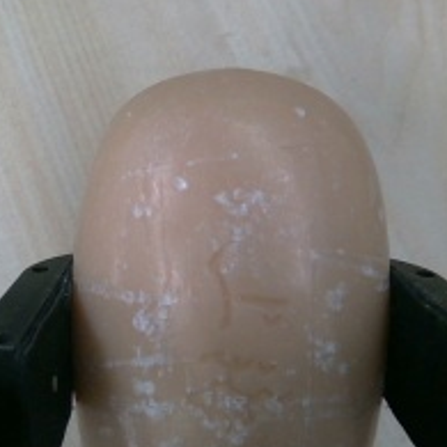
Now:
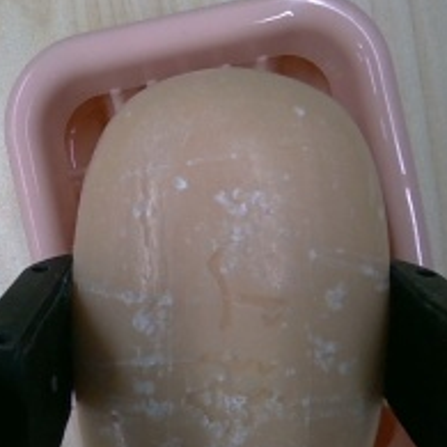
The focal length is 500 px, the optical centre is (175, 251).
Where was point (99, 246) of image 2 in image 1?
moved
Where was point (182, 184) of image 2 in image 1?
moved
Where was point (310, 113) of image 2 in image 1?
moved
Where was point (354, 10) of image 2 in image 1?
out of view
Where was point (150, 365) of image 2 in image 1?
moved
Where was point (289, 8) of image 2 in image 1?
out of view
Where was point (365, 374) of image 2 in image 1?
on the gripper
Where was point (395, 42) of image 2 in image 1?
out of view
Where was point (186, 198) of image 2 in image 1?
moved
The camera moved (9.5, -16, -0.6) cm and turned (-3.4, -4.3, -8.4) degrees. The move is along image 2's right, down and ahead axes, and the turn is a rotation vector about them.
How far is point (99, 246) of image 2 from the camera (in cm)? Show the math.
Same point in image 1: it moved, so can't triangulate
Depth ≈ 7.9 cm
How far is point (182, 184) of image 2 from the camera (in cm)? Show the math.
Same point in image 1: it moved, so can't triangulate
Depth ≈ 7.5 cm
